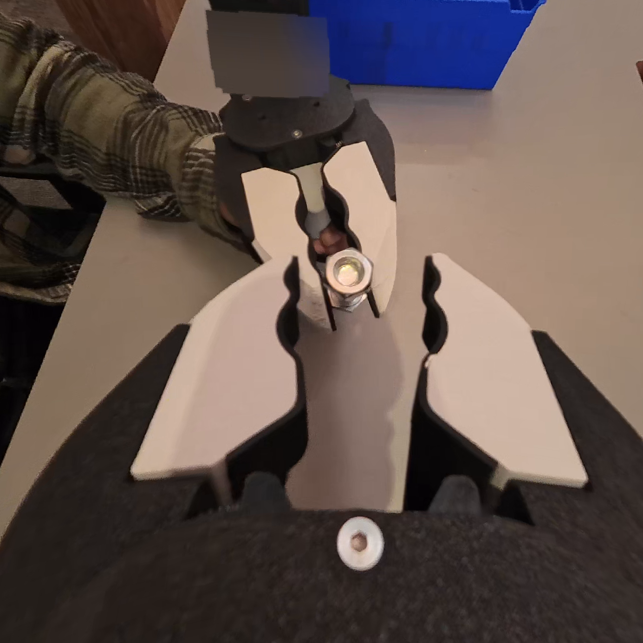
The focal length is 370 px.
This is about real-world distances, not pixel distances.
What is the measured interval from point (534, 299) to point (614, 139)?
0.235 m

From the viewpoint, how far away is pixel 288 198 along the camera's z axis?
18.2 centimetres

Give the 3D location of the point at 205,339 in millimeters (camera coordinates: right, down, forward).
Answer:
(-26, 3, 92)

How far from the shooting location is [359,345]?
12.38 inches

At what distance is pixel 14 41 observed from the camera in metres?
0.309

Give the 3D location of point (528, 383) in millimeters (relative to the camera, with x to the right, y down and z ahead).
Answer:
(44, 13, 75)

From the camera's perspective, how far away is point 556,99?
1.276 ft

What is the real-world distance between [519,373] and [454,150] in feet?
1.215

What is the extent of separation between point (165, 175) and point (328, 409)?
235 millimetres

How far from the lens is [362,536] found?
2.13 inches

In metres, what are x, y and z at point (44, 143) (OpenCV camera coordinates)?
(-0.244, -0.162, 0.351)

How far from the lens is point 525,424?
0.068 meters

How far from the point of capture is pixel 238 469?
0.224ft

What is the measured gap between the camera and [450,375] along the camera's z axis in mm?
78

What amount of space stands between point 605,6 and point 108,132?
2.122 ft

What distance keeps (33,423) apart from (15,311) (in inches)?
4.88

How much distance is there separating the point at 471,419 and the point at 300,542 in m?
0.036

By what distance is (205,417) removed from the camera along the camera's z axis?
0.245 ft
